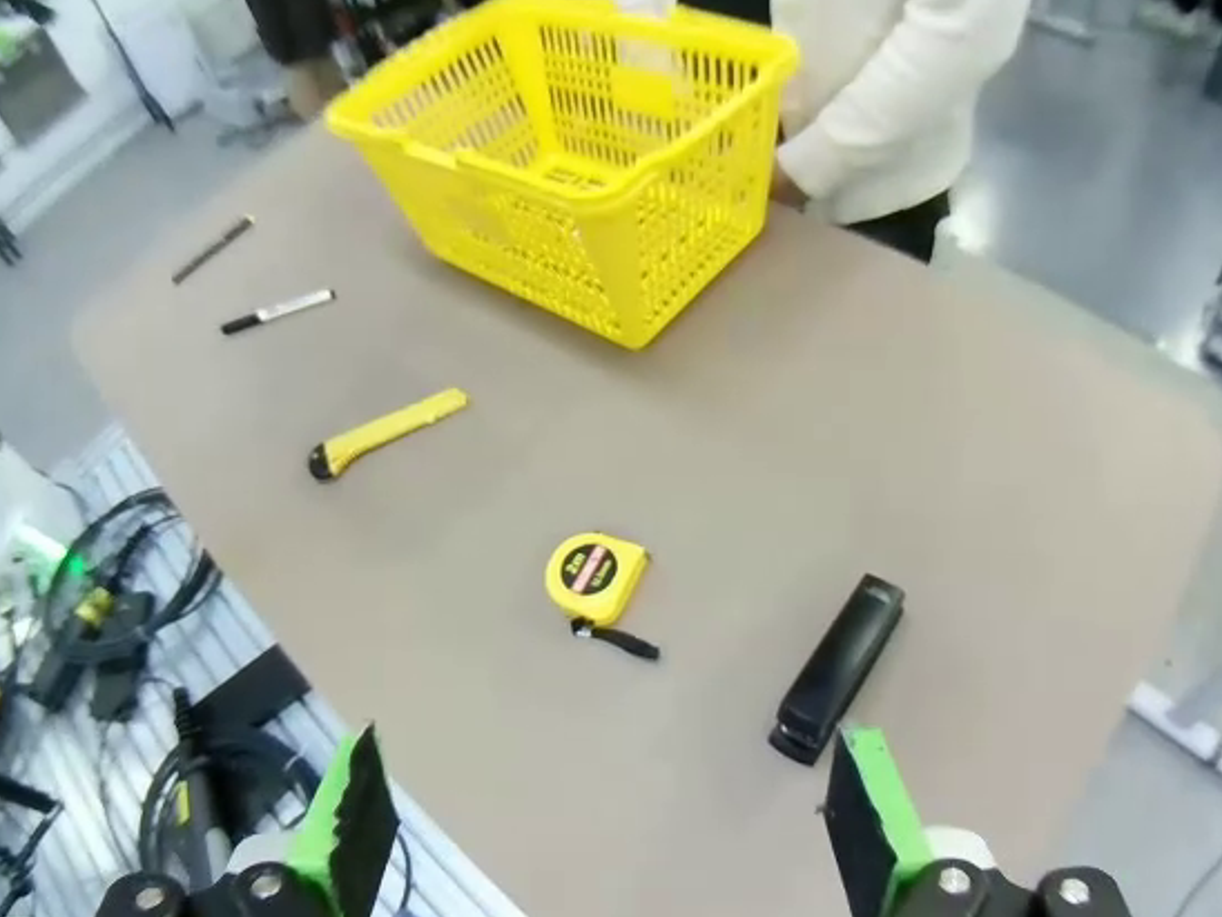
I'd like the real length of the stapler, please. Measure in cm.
~12.1 centimetres.

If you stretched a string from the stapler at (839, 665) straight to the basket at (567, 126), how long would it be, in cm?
~62.2 centimetres.

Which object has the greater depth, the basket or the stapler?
The basket.

